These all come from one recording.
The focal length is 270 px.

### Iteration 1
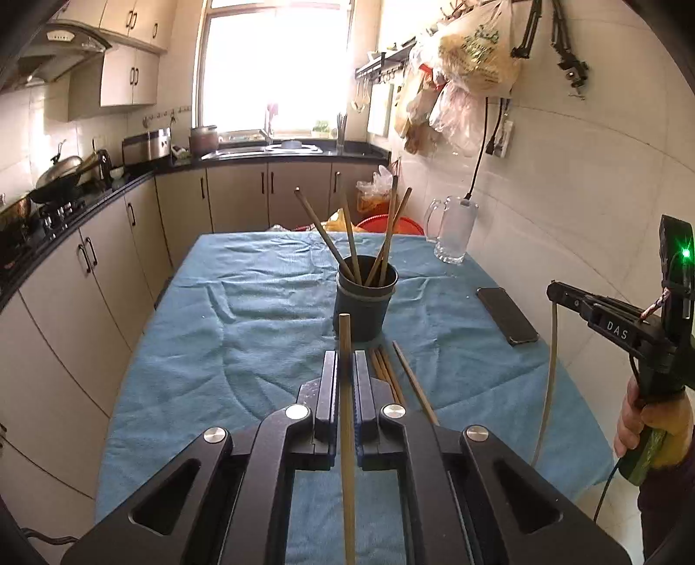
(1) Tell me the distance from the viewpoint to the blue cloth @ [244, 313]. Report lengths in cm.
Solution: 40.6 cm.
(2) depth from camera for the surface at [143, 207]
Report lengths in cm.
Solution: 112.2 cm.
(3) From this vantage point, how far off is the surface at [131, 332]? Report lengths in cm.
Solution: 102.6 cm.

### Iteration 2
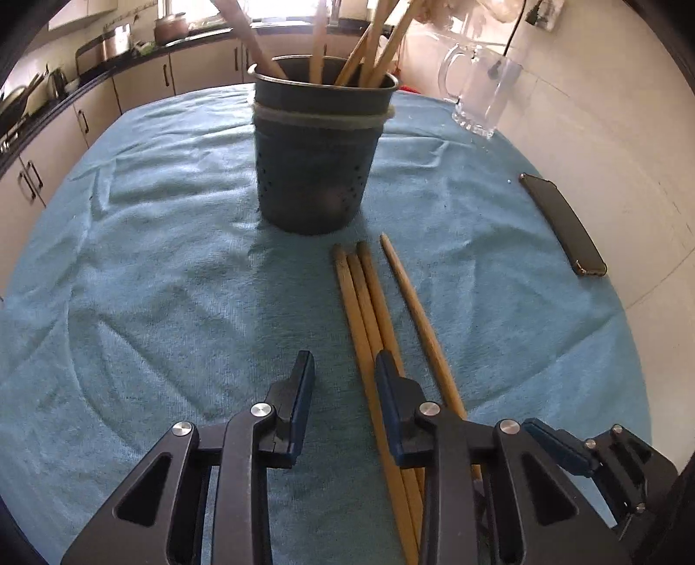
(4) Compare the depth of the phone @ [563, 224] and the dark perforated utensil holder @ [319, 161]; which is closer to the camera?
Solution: The dark perforated utensil holder.
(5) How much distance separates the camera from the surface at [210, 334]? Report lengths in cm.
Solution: 13.0 cm.
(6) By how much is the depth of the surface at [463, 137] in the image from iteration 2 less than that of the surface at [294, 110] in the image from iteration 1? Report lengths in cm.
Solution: 137.6 cm.
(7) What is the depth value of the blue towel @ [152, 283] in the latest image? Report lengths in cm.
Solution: 13.8 cm.

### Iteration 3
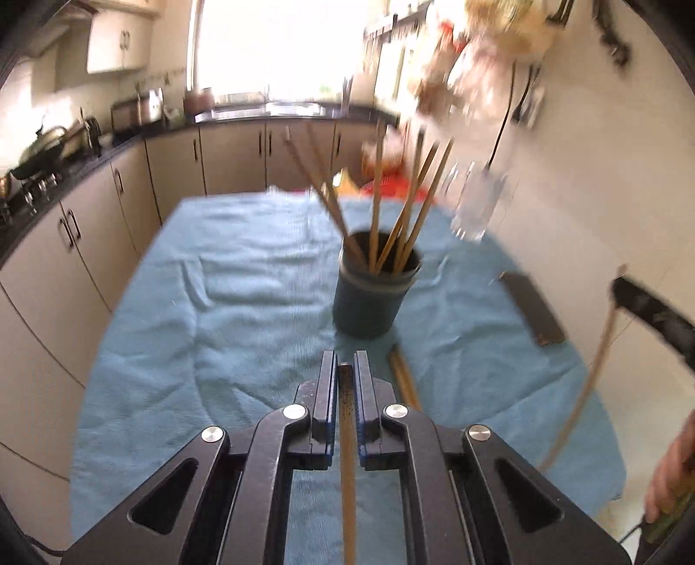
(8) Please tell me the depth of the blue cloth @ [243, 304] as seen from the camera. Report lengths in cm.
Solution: 31.5 cm.
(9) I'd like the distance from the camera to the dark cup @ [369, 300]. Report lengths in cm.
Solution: 25.8 cm.
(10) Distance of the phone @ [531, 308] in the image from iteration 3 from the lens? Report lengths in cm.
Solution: 37.4 cm.

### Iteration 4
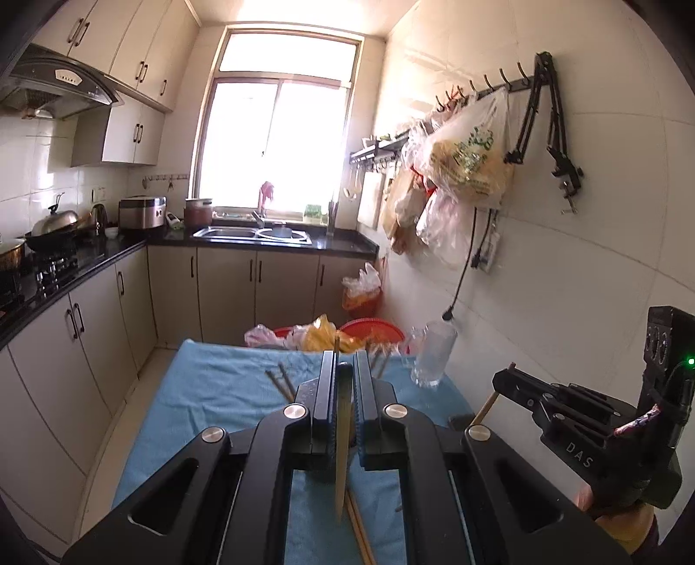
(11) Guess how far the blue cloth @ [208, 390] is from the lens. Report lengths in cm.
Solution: 47.7 cm.
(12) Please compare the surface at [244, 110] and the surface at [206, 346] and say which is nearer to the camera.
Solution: The surface at [206, 346].
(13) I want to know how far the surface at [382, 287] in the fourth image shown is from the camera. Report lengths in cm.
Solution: 148.7 cm.
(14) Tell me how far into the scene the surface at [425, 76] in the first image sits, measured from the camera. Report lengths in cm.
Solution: 72.2 cm.

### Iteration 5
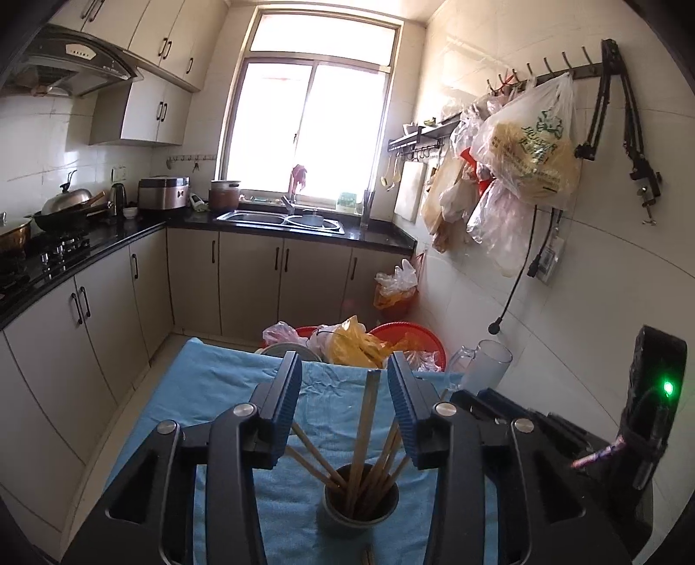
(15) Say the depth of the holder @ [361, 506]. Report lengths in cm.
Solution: 23.7 cm.
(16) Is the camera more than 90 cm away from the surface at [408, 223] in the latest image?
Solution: Yes.
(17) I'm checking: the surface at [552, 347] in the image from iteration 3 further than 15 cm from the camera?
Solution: Yes.
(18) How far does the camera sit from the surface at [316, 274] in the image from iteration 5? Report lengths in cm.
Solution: 146.1 cm.
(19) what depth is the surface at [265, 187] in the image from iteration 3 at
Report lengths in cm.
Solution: 141.0 cm.
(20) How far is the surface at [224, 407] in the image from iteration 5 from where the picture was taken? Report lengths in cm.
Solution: 39.8 cm.
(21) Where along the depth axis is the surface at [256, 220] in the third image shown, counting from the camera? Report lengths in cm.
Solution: 46.1 cm.
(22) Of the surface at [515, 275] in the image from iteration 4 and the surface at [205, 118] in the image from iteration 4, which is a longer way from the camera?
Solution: The surface at [205, 118] in the image from iteration 4.
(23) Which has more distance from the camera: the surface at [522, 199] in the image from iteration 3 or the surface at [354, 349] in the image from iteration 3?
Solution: The surface at [522, 199] in the image from iteration 3.
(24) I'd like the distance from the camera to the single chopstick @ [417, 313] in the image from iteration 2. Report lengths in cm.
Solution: 15.1 cm.
